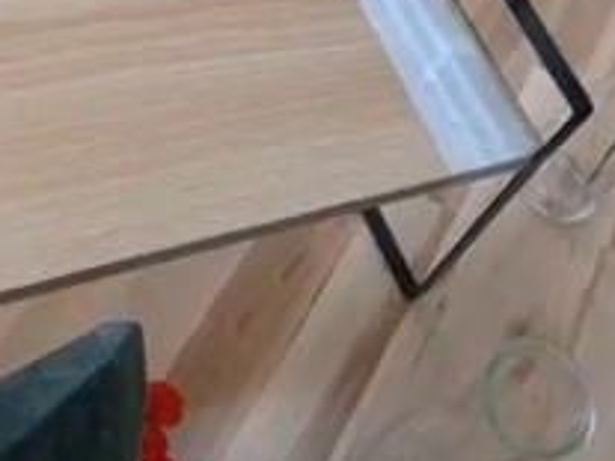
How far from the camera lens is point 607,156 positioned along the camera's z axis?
1.887 feet

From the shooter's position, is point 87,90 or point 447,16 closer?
point 87,90

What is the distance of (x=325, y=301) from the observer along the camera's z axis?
1.650 ft

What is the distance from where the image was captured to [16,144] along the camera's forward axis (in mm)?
330

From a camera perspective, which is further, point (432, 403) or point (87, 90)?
point (432, 403)

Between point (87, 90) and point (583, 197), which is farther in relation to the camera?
point (583, 197)

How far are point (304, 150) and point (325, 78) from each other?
1.43 inches

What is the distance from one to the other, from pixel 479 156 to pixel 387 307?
14.5 centimetres

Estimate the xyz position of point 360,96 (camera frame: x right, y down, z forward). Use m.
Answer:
(0.022, -0.054, 0.384)

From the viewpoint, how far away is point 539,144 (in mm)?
402

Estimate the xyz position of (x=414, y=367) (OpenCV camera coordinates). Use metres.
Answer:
(0.056, 0.071, 0.499)

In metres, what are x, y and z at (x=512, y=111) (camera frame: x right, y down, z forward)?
(0.088, -0.051, 0.405)

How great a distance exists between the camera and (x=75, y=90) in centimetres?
34.7

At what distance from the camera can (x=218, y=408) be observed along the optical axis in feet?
1.51

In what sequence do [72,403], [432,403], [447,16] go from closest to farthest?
[72,403], [447,16], [432,403]

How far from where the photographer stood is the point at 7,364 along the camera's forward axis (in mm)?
442

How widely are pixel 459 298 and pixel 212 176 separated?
223 mm

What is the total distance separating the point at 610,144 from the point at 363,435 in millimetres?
269

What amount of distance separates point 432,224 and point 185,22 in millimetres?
220

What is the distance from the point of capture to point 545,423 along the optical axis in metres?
0.36

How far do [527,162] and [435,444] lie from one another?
0.16 m

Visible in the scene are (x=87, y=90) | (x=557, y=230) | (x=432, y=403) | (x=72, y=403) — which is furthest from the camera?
(x=557, y=230)

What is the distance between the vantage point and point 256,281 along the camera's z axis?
0.50m
